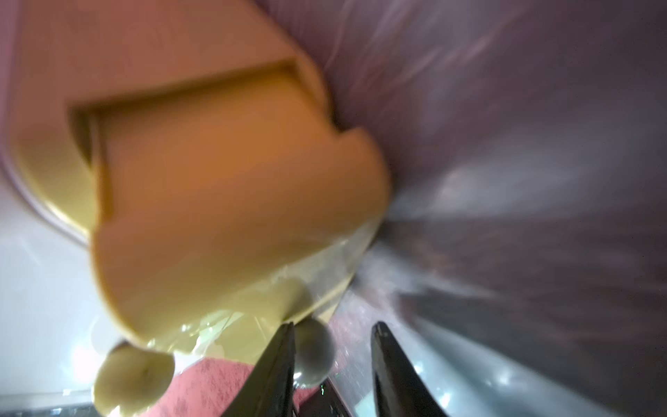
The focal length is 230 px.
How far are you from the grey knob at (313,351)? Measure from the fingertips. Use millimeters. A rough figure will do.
around 9 millimetres
